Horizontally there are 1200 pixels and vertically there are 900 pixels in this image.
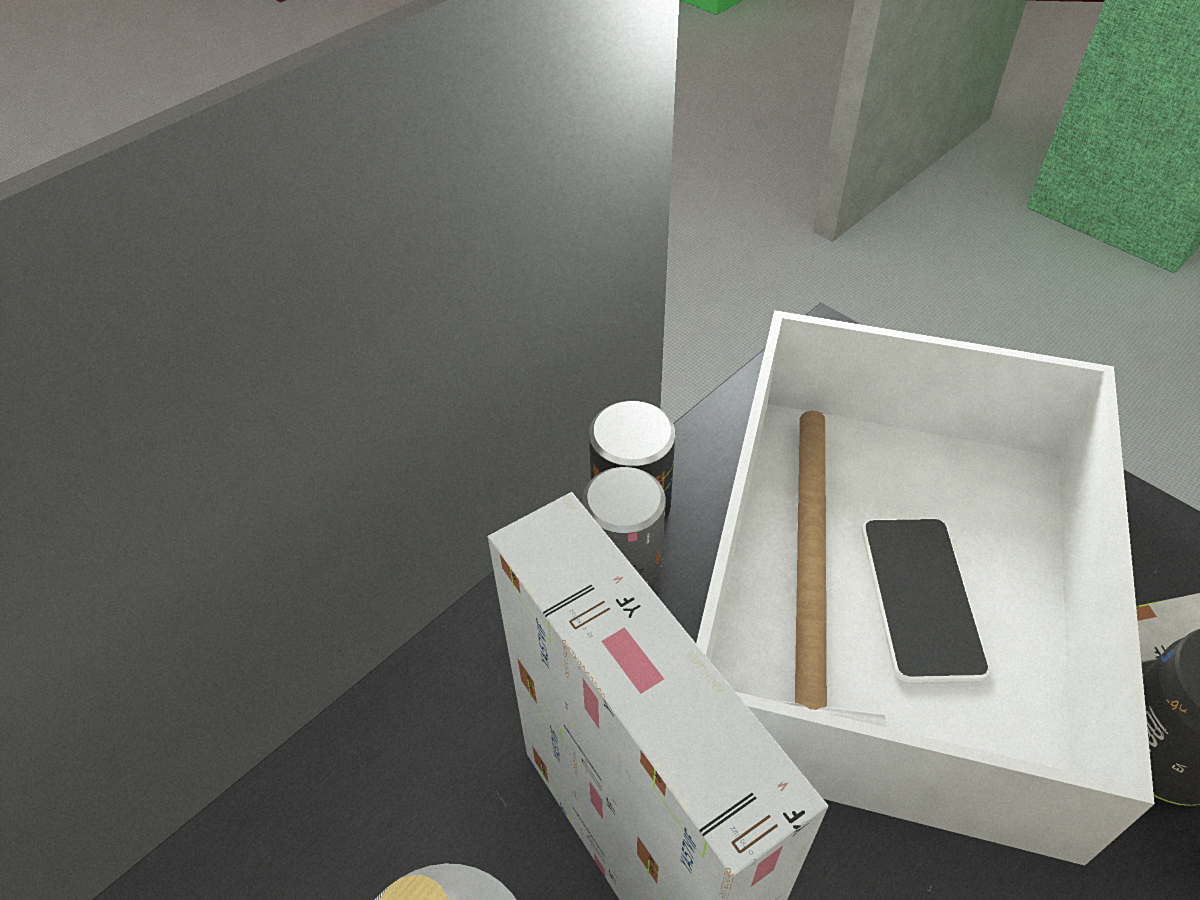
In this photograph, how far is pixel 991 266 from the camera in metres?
2.290

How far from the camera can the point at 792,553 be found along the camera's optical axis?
87.6 centimetres

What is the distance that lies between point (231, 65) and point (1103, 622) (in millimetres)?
2983

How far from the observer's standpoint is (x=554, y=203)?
1042 millimetres

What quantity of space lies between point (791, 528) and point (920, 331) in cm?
140.5

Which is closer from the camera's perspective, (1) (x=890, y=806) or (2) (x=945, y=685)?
(1) (x=890, y=806)

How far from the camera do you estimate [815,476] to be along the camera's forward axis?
901 millimetres

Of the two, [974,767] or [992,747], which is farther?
[992,747]

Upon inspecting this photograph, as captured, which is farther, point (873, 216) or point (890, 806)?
point (873, 216)

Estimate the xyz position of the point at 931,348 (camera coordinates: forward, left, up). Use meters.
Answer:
(0.886, -0.302, 0.092)

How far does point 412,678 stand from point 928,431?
21.55 inches

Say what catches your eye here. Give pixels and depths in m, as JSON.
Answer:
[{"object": "hammer", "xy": [814, 577], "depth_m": 0.830}, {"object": "box", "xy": [642, 725], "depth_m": 0.462}]

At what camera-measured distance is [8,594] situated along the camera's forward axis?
79.7 centimetres

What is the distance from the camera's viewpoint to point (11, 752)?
89.2cm

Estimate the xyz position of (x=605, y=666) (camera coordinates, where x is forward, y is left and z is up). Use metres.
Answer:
(0.483, -0.003, -0.107)

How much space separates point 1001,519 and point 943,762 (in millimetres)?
324

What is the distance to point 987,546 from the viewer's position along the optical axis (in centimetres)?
87.8

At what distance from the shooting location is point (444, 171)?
0.900m
